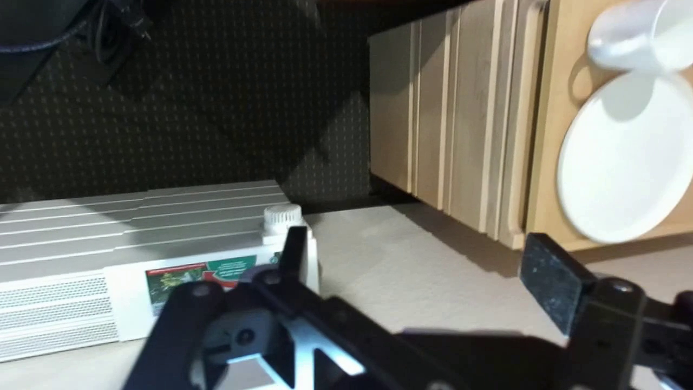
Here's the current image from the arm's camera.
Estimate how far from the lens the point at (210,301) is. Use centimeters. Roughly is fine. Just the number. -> 10
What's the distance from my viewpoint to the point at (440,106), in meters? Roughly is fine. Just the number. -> 0.82
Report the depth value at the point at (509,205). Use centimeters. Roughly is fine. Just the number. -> 64
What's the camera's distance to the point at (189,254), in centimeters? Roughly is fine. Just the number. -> 59
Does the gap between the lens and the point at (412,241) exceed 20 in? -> Yes.
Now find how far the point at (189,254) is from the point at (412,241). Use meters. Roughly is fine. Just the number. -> 0.51
